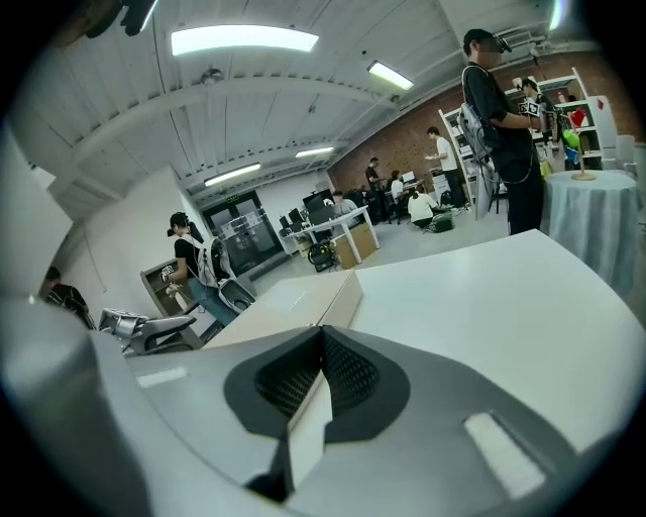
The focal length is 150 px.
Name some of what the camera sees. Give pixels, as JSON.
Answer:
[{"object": "folder", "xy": [294, 304]}]

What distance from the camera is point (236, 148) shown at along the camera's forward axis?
2482 mm

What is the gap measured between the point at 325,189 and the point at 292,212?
259.5 centimetres

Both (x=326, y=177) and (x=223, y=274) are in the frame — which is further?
(x=326, y=177)

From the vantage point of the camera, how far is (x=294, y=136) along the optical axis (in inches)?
121.21

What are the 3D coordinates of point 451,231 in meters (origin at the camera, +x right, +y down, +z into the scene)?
(1.871, -0.322, 1.810)

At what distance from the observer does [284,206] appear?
5034 millimetres

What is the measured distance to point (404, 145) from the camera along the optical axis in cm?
320.5

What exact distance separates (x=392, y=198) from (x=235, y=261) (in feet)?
16.139

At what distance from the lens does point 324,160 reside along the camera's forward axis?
4990mm

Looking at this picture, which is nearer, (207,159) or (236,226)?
(207,159)

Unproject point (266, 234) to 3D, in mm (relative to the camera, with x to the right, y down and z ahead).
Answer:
(-1874, -650, 4966)

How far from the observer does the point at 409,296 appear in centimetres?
25.5

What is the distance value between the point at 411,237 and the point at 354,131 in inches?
146.93

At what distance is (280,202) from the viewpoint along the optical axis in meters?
4.974

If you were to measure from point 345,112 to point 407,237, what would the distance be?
3142 millimetres

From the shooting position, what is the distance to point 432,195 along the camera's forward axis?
317.1cm

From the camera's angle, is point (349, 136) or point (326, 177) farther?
point (326, 177)
